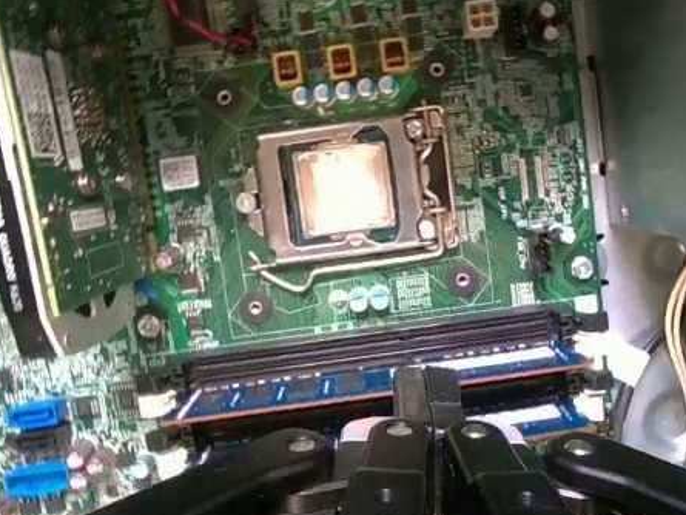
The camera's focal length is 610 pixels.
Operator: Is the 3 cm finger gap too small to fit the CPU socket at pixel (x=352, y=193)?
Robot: yes
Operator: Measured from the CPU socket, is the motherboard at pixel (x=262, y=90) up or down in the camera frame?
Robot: up
